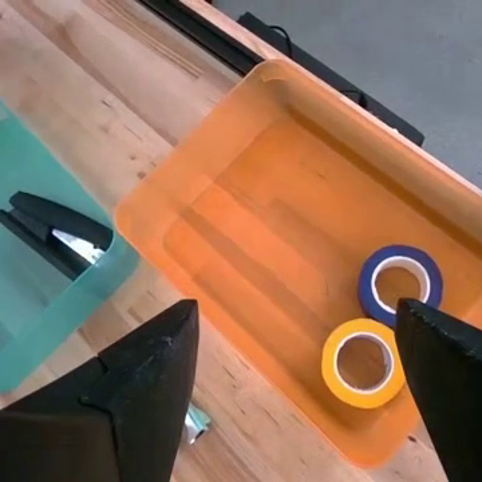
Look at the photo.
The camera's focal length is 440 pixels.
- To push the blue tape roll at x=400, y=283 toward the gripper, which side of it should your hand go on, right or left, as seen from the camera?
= right
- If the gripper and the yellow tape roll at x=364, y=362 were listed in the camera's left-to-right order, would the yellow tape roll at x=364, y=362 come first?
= no
